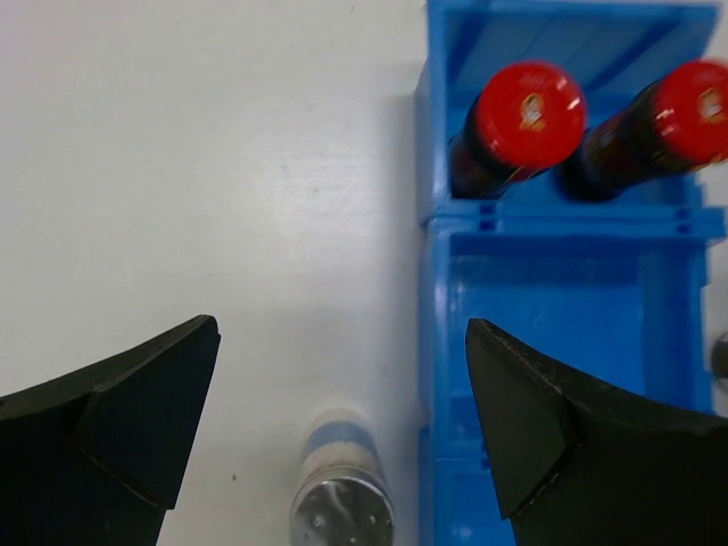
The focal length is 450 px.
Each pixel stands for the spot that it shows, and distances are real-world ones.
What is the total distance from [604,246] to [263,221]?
0.275 metres

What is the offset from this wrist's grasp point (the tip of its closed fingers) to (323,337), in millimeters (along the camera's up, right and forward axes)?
(-35, -22, 238)

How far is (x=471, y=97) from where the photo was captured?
401 mm

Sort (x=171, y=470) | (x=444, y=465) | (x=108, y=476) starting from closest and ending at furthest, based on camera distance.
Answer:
(x=108, y=476) < (x=171, y=470) < (x=444, y=465)

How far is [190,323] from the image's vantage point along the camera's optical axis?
136 millimetres

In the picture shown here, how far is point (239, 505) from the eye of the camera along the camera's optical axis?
377mm

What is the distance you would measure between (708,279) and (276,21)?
0.423m

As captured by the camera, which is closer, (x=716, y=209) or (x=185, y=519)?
(x=716, y=209)

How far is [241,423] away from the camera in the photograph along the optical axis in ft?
1.247

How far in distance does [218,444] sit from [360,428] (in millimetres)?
127

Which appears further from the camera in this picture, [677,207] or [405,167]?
[405,167]

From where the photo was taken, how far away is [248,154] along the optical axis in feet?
1.283

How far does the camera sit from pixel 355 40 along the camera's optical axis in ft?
1.317

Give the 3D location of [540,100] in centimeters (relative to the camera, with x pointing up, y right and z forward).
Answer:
(10.5, 11.0, 26.3)

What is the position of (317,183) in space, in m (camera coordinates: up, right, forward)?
(0.082, -0.033, 0.393)

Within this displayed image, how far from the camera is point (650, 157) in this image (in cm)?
29.3

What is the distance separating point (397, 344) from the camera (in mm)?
391

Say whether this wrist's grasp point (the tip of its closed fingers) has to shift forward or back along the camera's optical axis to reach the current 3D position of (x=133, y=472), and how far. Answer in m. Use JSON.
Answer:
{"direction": "back", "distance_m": 0.052}

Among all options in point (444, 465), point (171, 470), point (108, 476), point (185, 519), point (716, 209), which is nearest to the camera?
point (108, 476)

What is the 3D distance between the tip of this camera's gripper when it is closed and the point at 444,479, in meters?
0.178

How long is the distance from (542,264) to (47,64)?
469 millimetres

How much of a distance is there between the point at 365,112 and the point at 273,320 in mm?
202

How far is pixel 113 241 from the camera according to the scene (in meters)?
0.381

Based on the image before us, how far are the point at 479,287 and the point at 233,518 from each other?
289 millimetres

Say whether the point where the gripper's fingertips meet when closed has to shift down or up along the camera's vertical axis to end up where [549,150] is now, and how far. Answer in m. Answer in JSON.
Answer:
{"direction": "up", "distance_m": 0.092}

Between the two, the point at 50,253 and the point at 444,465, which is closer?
the point at 444,465

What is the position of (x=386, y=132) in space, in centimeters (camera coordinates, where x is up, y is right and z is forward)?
(12.9, 2.8, 39.9)
